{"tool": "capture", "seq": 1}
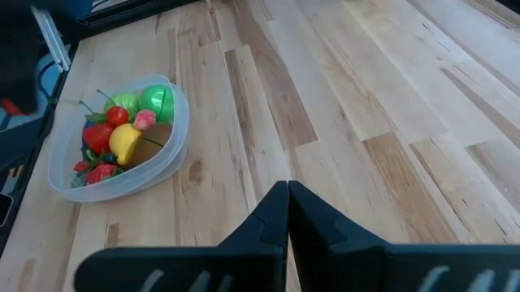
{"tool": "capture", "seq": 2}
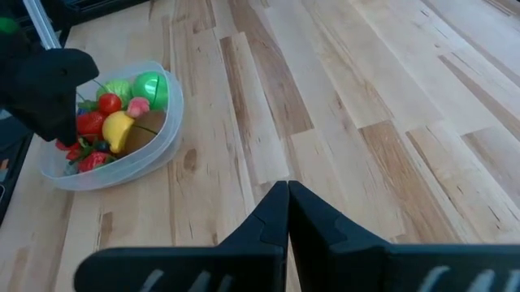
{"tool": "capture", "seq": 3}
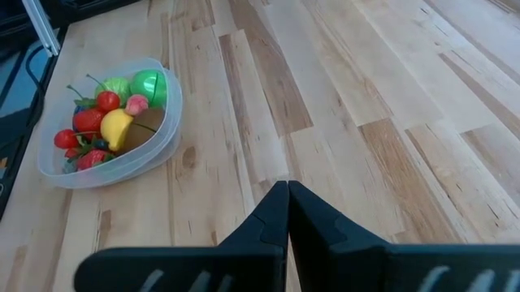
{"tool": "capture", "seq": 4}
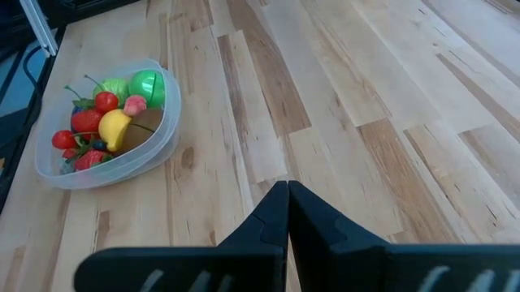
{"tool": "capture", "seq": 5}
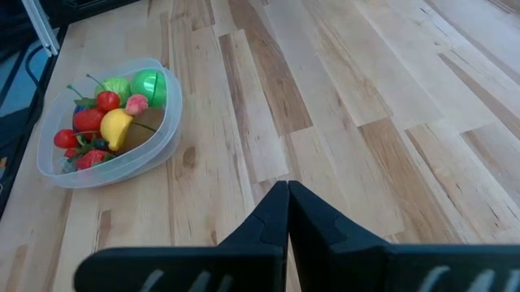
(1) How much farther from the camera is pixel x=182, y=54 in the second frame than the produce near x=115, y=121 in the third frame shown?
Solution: 13.8 cm
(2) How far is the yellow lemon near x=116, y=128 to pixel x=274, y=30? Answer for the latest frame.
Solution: approx. 27.8 cm
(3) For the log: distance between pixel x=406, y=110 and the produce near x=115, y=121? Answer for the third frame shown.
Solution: approx. 33.6 cm
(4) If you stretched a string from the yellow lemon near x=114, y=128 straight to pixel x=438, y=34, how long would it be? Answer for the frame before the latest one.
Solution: approx. 43.3 cm
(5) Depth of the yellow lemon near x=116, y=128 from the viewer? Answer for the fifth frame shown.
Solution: approx. 30.4 cm
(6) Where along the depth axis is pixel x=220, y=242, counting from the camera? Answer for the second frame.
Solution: approx. 26.1 cm
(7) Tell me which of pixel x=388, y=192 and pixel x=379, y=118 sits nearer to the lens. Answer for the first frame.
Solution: pixel x=388, y=192
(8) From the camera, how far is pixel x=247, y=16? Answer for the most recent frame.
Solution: approx. 46.4 cm
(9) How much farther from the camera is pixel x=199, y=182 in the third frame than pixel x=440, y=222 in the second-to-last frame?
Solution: 6.6 cm
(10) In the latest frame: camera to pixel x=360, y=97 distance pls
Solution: approx. 32.2 cm
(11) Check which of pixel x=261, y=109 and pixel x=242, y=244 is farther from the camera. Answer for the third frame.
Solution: pixel x=261, y=109
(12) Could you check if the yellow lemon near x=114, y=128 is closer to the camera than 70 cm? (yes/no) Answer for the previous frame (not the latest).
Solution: yes
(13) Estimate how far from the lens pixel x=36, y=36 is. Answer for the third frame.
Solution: approx. 57.7 cm
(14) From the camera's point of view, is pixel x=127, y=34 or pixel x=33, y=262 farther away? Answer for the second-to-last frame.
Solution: pixel x=127, y=34
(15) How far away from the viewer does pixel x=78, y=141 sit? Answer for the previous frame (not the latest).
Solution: approx. 31.0 cm
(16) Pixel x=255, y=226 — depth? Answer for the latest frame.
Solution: approx. 6.7 cm
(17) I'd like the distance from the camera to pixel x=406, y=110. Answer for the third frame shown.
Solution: approx. 29.9 cm
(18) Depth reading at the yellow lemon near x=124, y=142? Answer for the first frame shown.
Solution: approx. 31.1 cm
